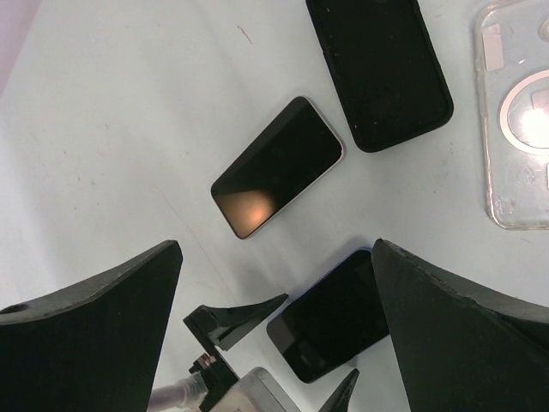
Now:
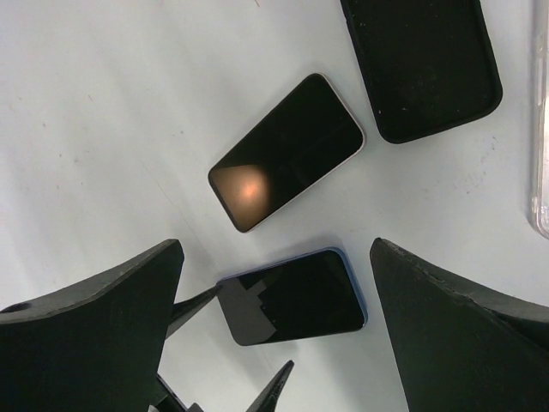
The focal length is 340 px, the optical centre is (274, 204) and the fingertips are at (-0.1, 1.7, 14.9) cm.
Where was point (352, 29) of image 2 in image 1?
[328, 58]
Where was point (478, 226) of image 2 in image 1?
[445, 220]
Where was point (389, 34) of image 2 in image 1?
[358, 62]
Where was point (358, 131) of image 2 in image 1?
[338, 143]
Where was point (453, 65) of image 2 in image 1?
[412, 84]
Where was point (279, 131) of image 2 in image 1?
[271, 147]
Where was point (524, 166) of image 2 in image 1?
[478, 166]
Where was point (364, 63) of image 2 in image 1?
[339, 86]
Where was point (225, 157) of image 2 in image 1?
[225, 172]
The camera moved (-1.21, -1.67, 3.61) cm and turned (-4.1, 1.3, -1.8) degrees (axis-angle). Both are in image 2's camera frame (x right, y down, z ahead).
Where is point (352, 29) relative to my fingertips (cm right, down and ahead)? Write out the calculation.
Same point in image 1: (328, 58)
Lens distortion: small
With the camera's turn undone = (328, 58) rotated by (4.1, -1.3, 1.8) degrees = (327, 31)
Shift in x = 327 - 352 = -25 px
Pixels from centre = 327 - 274 = 53 px
Depth = (focal length * move right - pixels from centre * move ahead) / shift = (340 * (-1.21) - 53 * 3.61) / (-25) = (-411.4 - 191.33) / (-25) = -602.73 / (-25) = 24.1 cm
Right of the camera = (x - centre x) * depth / focal length = (352 - 274) * 24.1 / 340 = 5.5 cm
Down from the camera = (y - centre y) * depth / focal length = (29 - 204) * 24.1 / 340 = -12.4 cm
Offset = (right, down, depth) - fingertips = (5.5, -12.4, 24.1) - (-0.1, 1.7, 14.9) = (5.6, -14.1, 9.2) cm
Is that point where the fingertips would close? no
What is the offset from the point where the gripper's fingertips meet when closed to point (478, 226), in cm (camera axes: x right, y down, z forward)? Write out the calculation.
Same point in image 1: (445, 220)
Lens distortion: small
With the camera's turn undone = (445, 220) rotated by (4.1, -1.3, 1.8) degrees = (435, 201)
Shift in x = 435 - 478 = -43 px
Pixels from centre = 435 - 274 = 161 px
Depth = (focal length * move right - pixels from centre * move ahead) / shift = (340 * (-1.21) - 161 * 3.61) / (-43) = (-411.4 - 581.21) / (-43) = -992.61 / (-43) = 23.1 cm
Right of the camera ≈ 14.1 cm
Down from the camera ≈ 1.5 cm
Offset = (right, down, depth) - fingertips = (14.1, 1.5, 23.1) - (-0.1, 1.7, 14.9) = (14.2, -0.2, 8.2) cm
Is that point where the fingertips would close? no
